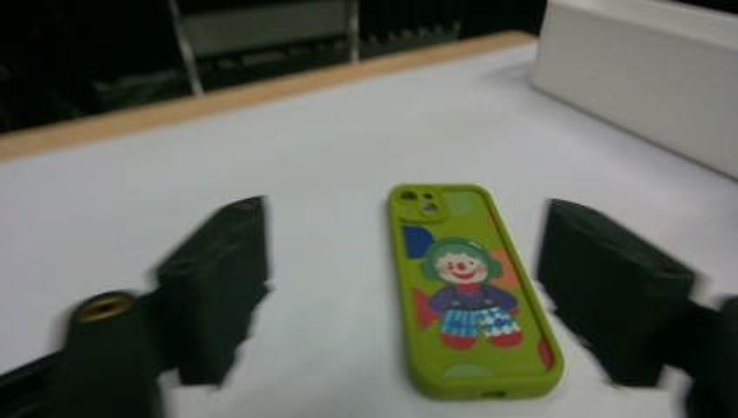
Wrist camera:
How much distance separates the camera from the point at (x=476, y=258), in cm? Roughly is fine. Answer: Its depth is about 23 cm.
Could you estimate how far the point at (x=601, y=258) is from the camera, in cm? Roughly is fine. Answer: Maybe 7 cm.
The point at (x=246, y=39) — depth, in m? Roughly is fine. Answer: 1.62 m or so.
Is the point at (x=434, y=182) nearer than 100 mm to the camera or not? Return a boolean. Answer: False
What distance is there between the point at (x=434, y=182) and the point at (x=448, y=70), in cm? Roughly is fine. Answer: Estimated: 24 cm.
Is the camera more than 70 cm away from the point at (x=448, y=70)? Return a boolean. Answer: False
